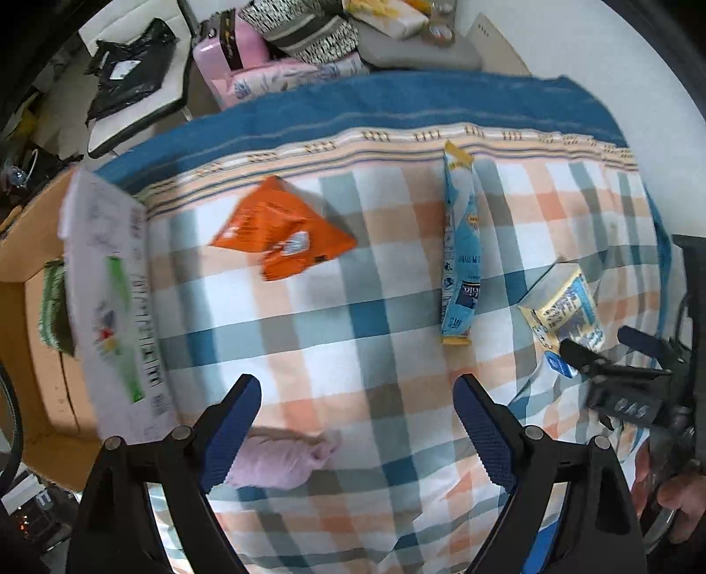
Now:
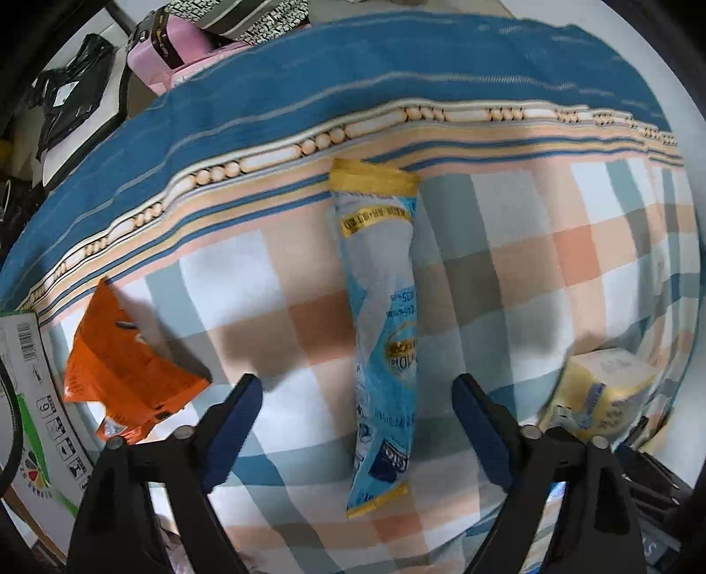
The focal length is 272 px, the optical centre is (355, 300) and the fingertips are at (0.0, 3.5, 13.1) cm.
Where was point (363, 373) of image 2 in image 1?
[452, 239]
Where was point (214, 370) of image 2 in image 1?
[360, 238]
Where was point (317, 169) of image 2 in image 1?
[426, 147]
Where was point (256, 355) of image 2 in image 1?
[392, 228]
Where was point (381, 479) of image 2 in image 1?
[463, 305]
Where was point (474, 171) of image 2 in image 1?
[495, 160]
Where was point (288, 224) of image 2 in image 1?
[413, 168]
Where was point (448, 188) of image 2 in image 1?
[484, 165]
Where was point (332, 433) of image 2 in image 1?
[429, 286]
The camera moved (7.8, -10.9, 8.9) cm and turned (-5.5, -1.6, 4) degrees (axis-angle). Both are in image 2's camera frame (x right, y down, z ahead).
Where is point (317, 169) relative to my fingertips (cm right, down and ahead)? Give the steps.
Match in image 1: (426, 147)
Lens distortion: too large to triangulate
Estimated depth ≈ 11.2 cm
Right of the camera ≈ -1.8 cm
Down from the camera ≈ -6.0 cm
From the fingertips = (right, down, depth) - fingertips = (-1.8, -6.0, 11.2) - (0.0, 3.5, 13.1) = (-1.8, -9.5, -1.9) cm
Is that point where the fingertips would close? no
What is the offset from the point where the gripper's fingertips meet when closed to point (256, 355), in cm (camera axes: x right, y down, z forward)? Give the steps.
Match in image 1: (392, 228)
Lens distortion: small
Without the rotation = (392, 228) rotated by (5.5, 1.6, -4) degrees = (395, 196)
Disparity in y = 196 - 355 = -159 px
Pixels from centre = 196 - 300 = -104 px
Depth = (focal length · move down - pixels from centre · move ahead) / disparity = (272 · (-10.9) - (-104) · 8.9) / (-159) = (-2964.8 - (-925.6)) / (-159) = -2039.2 / (-159) = 12.8 cm
Right of the camera ≈ -5.0 cm
Down from the camera ≈ 2.7 cm
From the fingertips = (right, down, depth) - fingertips = (-5.0, 2.7, 12.8) - (0.0, 3.5, 13.1) = (-5.0, -0.8, -0.3) cm
Is that point where the fingertips would close? maybe
